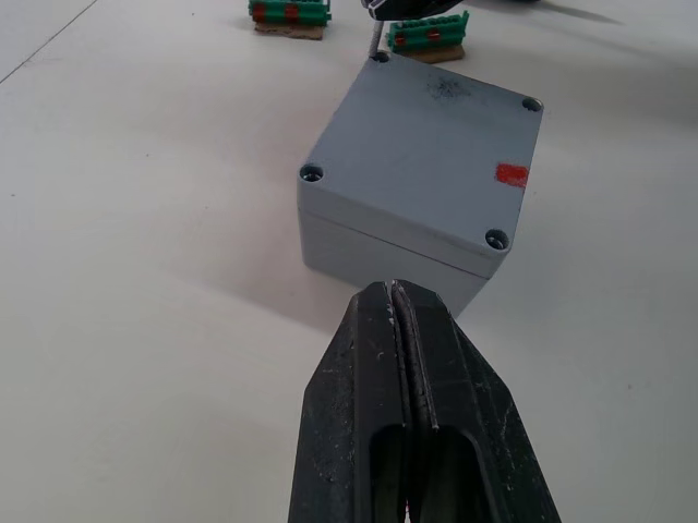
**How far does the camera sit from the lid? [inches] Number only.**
5.5

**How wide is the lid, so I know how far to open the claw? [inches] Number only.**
2.7

